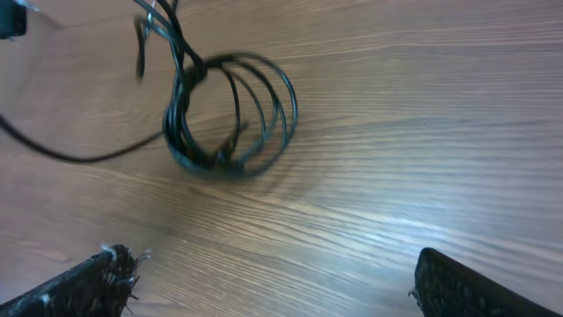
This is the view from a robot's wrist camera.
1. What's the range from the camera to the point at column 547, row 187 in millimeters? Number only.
266
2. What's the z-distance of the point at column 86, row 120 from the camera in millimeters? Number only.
616
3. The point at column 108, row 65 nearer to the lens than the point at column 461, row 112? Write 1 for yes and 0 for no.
0
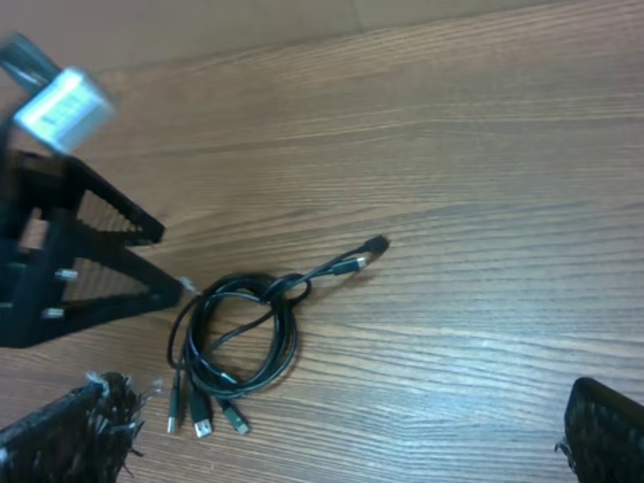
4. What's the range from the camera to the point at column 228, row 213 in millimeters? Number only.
502
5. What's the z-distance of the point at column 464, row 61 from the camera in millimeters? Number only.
477
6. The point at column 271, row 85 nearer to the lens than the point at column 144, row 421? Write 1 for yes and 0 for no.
0
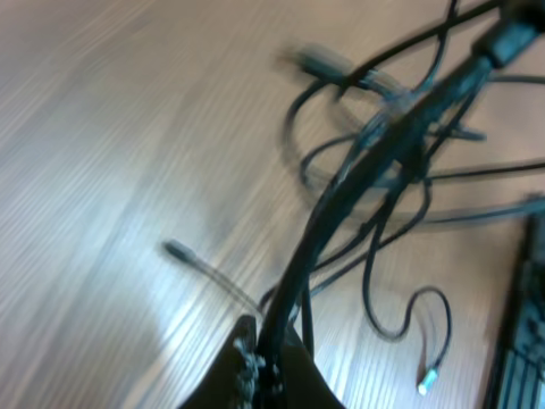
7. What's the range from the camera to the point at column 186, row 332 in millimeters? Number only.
342
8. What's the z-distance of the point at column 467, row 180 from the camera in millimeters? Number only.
528
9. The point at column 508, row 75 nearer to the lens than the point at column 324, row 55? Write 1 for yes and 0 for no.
0
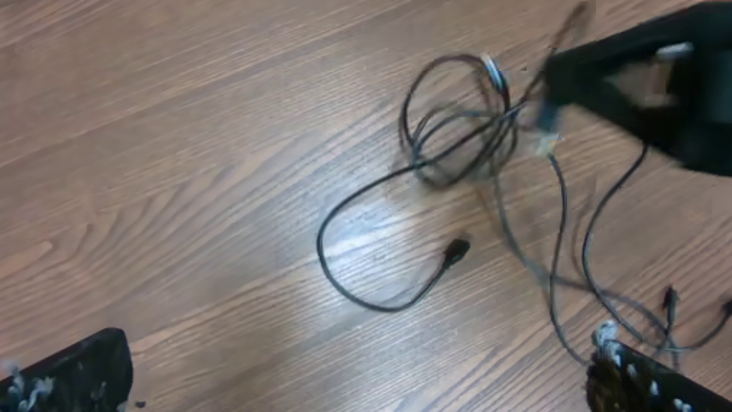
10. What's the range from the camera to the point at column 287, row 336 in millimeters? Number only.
461
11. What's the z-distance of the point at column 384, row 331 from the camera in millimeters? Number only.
472
